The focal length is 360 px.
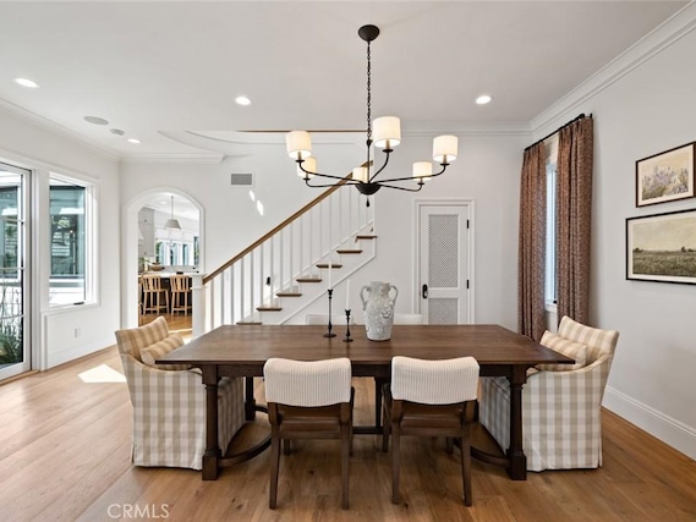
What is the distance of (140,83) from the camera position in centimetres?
329

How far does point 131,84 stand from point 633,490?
191 inches

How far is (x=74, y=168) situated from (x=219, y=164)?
194 cm

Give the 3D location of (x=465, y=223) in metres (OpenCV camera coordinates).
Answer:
(1.46, -0.47, 4.45)

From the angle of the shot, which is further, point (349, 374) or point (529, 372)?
point (529, 372)

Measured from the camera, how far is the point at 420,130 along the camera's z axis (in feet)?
14.3

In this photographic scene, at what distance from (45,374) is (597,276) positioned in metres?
5.90

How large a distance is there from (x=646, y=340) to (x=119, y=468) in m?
3.88

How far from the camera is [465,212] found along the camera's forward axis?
4.45 metres

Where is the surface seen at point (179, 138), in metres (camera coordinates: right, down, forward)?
(-2.42, -1.76, 5.15)

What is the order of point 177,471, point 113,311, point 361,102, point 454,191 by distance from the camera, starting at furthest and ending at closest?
point 113,311 > point 454,191 > point 361,102 > point 177,471

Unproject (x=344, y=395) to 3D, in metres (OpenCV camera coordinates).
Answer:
(-0.02, 0.72, 1.91)

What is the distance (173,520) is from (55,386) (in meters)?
2.82

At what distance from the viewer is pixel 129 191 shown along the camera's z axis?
5.63 m

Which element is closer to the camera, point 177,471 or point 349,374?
point 349,374

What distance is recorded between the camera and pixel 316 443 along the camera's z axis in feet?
8.71

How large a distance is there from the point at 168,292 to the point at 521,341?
8272 mm

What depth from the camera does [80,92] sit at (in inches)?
136

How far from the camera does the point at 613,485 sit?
212 cm

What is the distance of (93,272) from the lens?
16.6ft

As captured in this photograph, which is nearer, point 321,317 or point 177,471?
point 177,471

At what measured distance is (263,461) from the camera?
241 cm

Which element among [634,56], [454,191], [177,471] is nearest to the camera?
[177,471]
